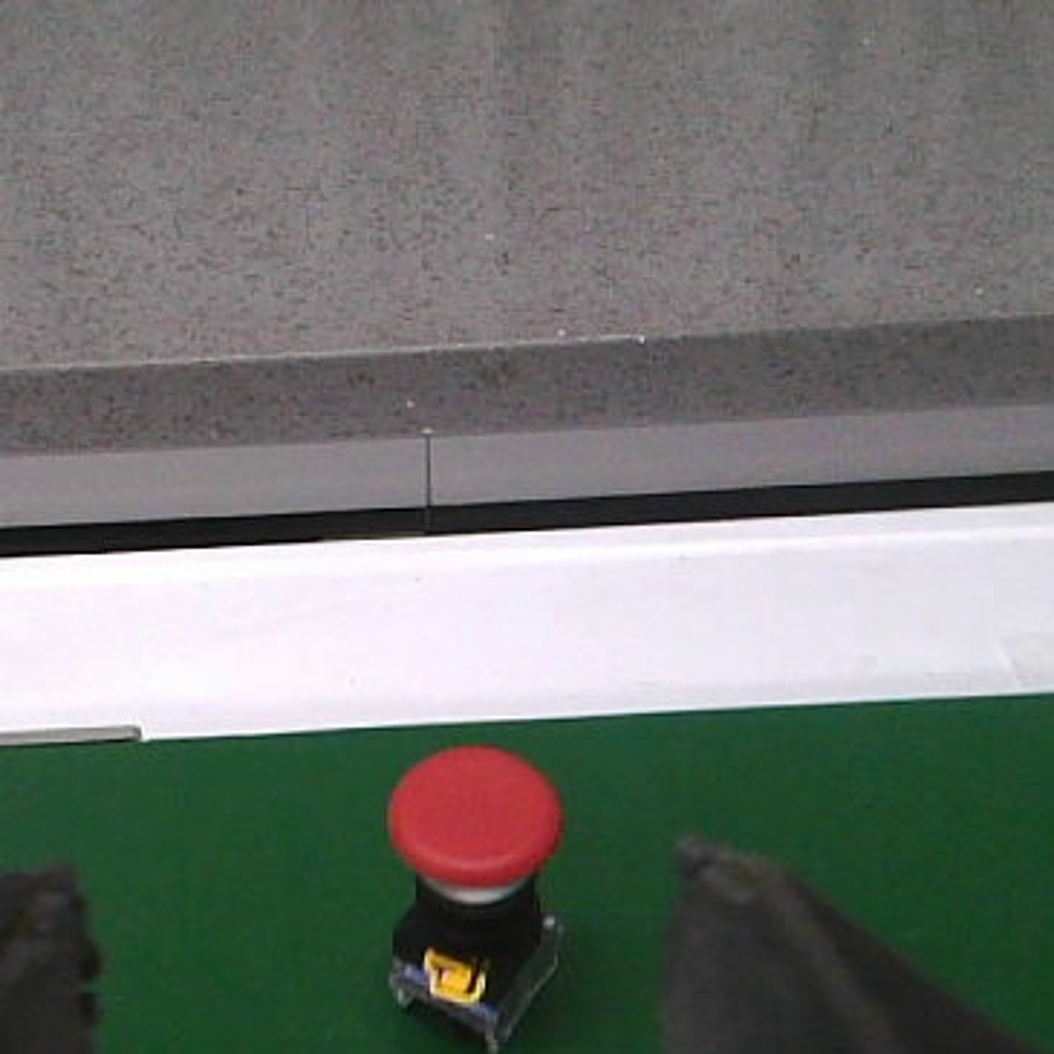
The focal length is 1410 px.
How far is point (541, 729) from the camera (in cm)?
42.7
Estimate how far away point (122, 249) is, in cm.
59.0
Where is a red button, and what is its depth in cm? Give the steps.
Position in the image: (475, 815)
Opposite edges: (391, 815), (561, 815)
Apparent span = 561 − 391 = 170 px
Physical span ≈ 4.0 cm
Depth = focal length × physical span ÷ apparent span = 1410 × 4.0 ÷ 170 = 33.2 cm
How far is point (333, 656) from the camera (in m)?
0.55
